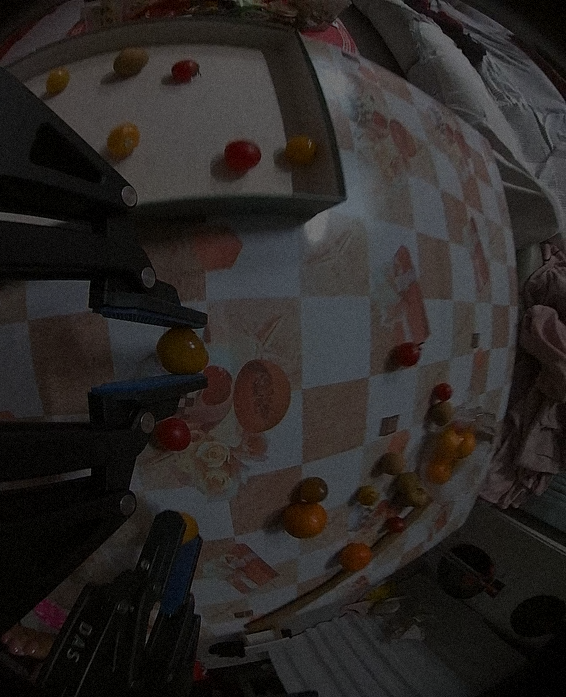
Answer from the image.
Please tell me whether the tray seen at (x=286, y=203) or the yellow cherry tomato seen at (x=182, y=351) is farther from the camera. The tray.
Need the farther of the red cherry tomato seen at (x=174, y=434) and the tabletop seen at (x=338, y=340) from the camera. The tabletop.
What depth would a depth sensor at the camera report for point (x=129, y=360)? 6.0in.
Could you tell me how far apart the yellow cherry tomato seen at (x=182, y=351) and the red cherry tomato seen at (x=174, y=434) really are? 2.7in.
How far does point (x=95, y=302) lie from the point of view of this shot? 2.6in.
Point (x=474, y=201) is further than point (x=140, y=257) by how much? 6.8in.
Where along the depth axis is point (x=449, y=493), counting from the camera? 10.0in.
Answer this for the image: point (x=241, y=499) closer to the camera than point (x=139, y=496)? No.
